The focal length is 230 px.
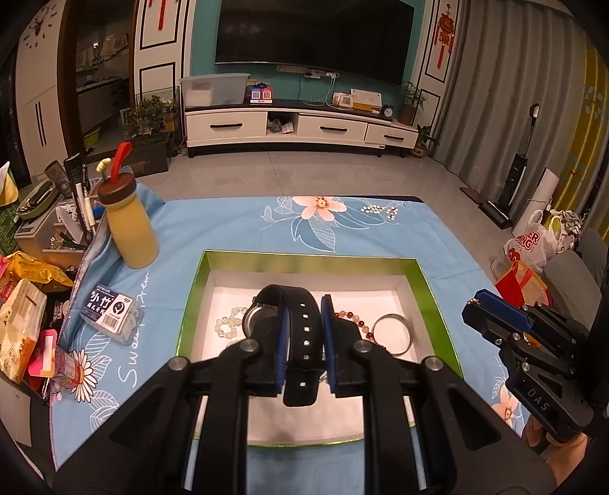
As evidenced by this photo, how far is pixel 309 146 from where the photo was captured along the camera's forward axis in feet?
5.99

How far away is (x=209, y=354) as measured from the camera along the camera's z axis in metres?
0.23

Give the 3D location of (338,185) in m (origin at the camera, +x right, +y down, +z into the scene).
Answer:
(0.226, -0.369, 1.512)

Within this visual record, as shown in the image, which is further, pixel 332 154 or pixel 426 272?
pixel 332 154

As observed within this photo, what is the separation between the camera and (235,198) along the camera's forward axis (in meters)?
0.46

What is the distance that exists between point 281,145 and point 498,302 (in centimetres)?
185.4

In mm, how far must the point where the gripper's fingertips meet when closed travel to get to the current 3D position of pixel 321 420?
168

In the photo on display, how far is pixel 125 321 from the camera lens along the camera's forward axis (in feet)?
0.70

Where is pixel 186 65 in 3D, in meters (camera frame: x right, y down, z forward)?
(-0.915, -1.364, 1.258)

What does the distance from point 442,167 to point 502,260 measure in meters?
1.68

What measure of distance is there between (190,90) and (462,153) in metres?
2.59

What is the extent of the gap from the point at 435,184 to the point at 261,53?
1.84 m

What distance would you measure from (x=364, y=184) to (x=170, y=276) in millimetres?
1490

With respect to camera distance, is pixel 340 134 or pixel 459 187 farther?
pixel 459 187

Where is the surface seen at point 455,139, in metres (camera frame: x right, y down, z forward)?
(1.663, -1.128, 2.013)

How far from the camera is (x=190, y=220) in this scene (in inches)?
15.61

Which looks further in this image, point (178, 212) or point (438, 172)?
point (438, 172)

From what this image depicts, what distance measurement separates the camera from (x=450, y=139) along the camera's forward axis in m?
2.07

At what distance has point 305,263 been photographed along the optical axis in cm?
28.1

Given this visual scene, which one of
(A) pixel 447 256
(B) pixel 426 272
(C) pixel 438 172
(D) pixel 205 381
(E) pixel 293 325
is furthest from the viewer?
(C) pixel 438 172

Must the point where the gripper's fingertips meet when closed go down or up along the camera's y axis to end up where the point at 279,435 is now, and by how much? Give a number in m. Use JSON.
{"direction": "down", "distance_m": 0.163}

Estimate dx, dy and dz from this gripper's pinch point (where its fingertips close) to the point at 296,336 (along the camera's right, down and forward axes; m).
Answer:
(-0.003, 0.008, -0.031)

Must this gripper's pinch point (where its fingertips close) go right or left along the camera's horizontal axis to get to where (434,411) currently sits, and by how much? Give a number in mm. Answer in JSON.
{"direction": "right", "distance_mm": 38}

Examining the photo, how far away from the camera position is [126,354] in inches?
7.99

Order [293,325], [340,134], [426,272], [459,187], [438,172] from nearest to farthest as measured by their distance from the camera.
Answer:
[293,325] < [426,272] < [340,134] < [459,187] < [438,172]

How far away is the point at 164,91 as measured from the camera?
1.33 meters

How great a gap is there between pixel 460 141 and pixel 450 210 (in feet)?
3.65
